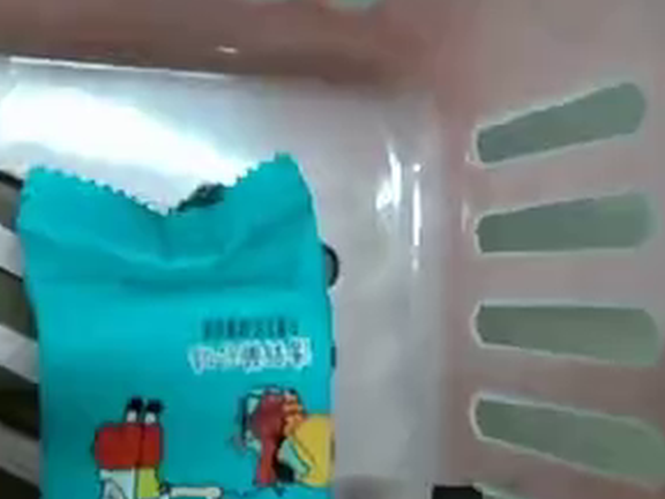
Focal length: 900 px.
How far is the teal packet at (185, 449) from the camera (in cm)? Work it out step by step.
Actual size: about 4.4 cm
Opposite edges: (46, 456), (332, 442)
Size in pixels = sqrt((332 - 46)^2 + (456 - 442)^2) = 286 px
Distance = focal length * actual size / size in pixels = 900 * 4.4 / 286 = 13.8 cm
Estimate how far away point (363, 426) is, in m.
0.18
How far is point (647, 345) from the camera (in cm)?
11.4
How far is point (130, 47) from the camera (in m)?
0.17
